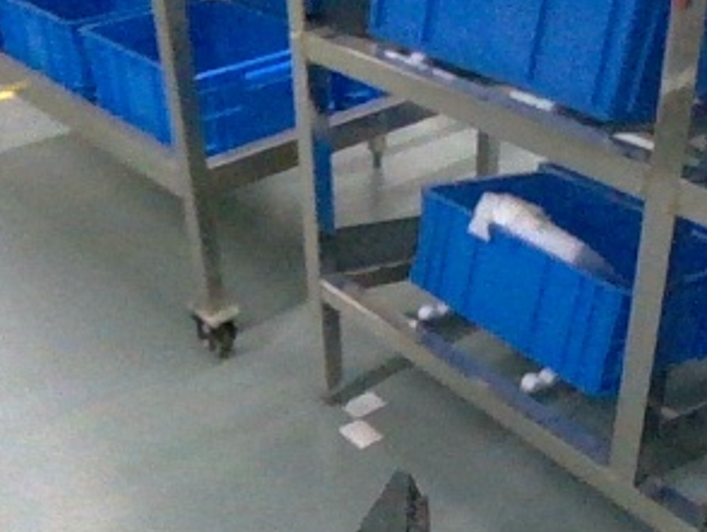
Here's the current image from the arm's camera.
Question: Where along the depth axis is the shelf located at (672, 148), counting from the camera, in m? A rough figure will do.
Answer: 0.9 m.

Question: whether point (595, 292) is farther from the viewer than point (321, 109)
Return a boolean.
Answer: False

Question: From where this photo was taken, how far away is point (407, 343), in m? A rough figure will do.
Answer: 1.4 m.

Question: the depth at point (648, 424), in m? A rough figure will do.
Answer: 1.1 m.

Question: Please tell me the depth of point (361, 367) as seen from the camera. Use m. A rough figure will do.
Answer: 1.8 m.

Question: How far from point (361, 367) is the shelf located at (672, 148), in m? A rough figure will do.
Answer: 1.0 m.

Question: What's the spatial distance between point (294, 1) and point (595, 292), in m? A rough figure will do.
Answer: 0.6 m.

